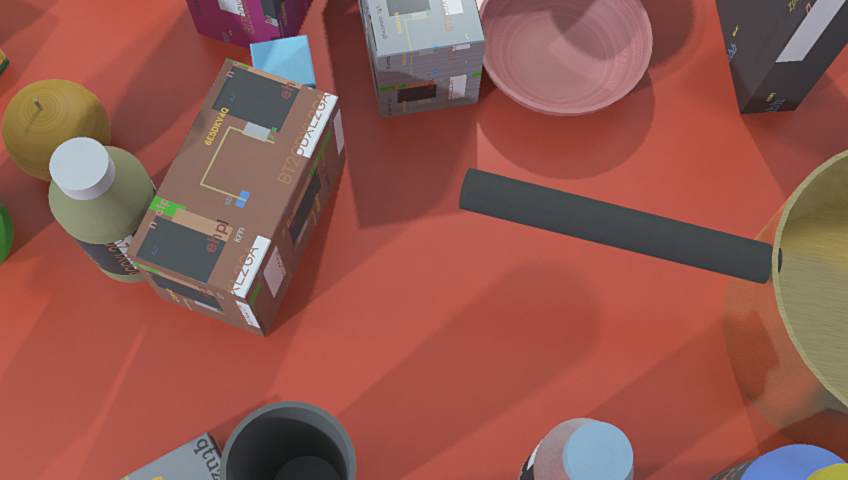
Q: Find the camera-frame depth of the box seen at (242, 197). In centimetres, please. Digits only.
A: 54.1
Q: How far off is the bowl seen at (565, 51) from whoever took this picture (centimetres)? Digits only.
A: 66.8
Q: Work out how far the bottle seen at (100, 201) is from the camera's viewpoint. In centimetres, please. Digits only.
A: 52.3
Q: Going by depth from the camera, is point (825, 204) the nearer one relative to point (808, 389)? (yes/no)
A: No
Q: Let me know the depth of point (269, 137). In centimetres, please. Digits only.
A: 55.3
